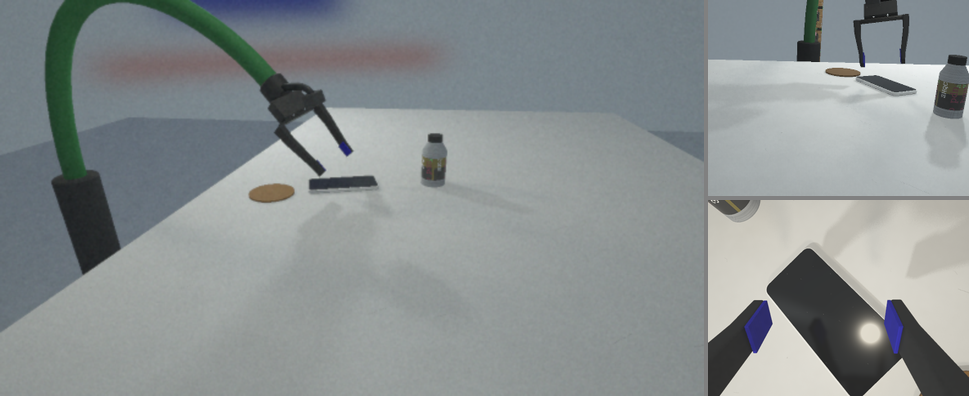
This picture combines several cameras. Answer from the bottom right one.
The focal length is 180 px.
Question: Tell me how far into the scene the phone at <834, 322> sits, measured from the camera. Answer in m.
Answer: 0.166m

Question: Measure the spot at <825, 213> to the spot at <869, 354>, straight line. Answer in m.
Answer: 0.158m

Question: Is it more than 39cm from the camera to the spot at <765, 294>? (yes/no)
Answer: no

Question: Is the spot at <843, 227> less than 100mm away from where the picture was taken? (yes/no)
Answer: no

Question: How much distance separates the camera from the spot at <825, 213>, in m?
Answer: 0.203m

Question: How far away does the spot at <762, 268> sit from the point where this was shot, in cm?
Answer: 20.6cm

